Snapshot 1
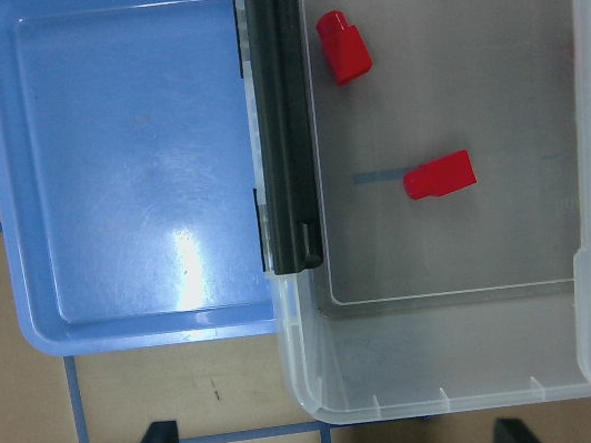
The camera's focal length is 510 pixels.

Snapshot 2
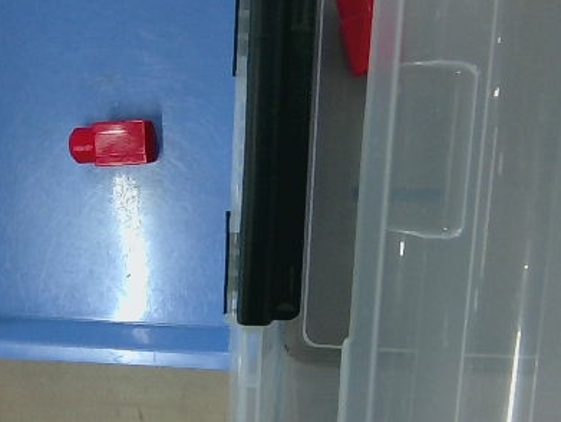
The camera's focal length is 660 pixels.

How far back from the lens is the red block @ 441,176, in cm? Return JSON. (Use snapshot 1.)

{"estimate_cm": 44.7}

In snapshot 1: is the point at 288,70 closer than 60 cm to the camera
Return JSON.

{"estimate": true}

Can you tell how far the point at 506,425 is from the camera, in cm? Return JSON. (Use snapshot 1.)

{"estimate_cm": 13.5}

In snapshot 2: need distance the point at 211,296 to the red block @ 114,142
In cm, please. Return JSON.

{"estimate_cm": 13.7}

